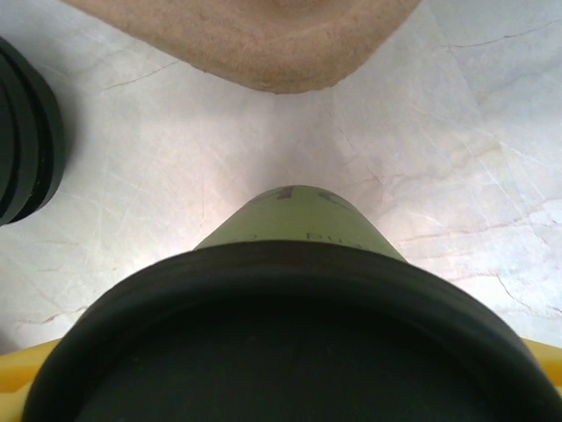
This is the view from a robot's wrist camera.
The lid seen at (290,352) is how far from the camera? In m, please. Return JSON. -> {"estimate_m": 0.051}
hey which is further back, the surface at (234,129) or the surface at (52,323)
Return JSON. -> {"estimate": "surface at (52,323)"}
Judging from the image, how far is the surface at (234,129) from the lid seen at (290,352)? In m, please. Return JSON. -> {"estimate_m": 0.129}
How far back from the lens is the surface at (476,88)? In m, please. Return JSON. -> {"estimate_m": 0.151}
distance from camera to the surface at (473,149)? In m, please. Return JSON. -> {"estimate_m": 0.158}
Let me know the depth of the surface at (515,82). In m, please. Return JSON. -> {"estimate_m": 0.149}
I'd like the distance from the camera to the surface at (154,208). In m, please. Return JSON. -> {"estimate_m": 0.177}
If I'm looking through this camera, how far away is the surface at (543,353)? In m, please. Return JSON. -> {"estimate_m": 0.071}
